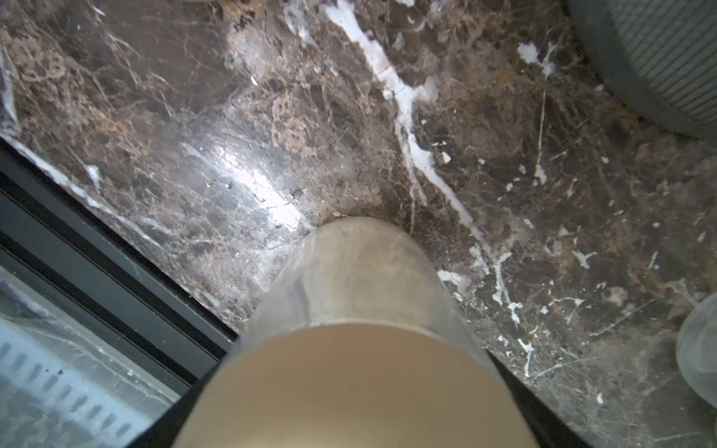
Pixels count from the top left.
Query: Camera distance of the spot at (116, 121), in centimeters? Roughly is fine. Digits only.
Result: 13
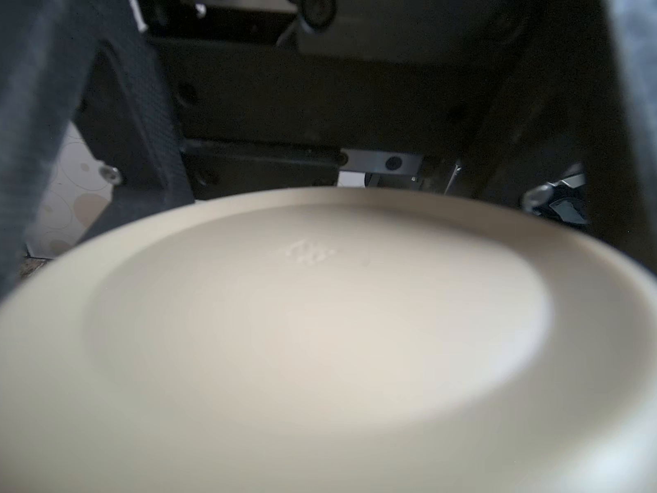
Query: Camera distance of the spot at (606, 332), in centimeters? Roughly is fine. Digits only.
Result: 4
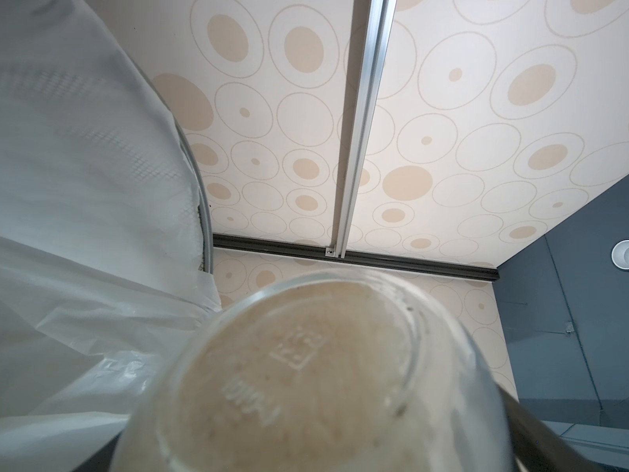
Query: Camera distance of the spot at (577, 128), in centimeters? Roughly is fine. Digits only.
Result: 41
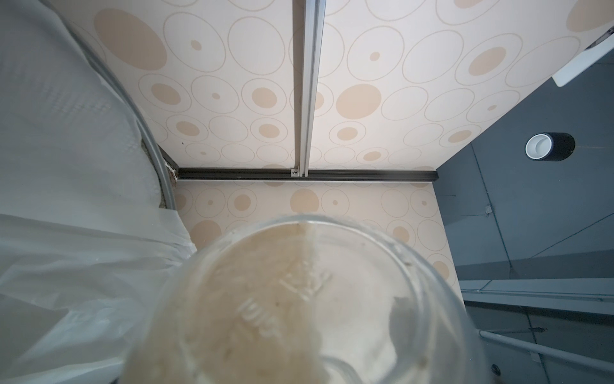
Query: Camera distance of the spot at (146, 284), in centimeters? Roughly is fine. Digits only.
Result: 16
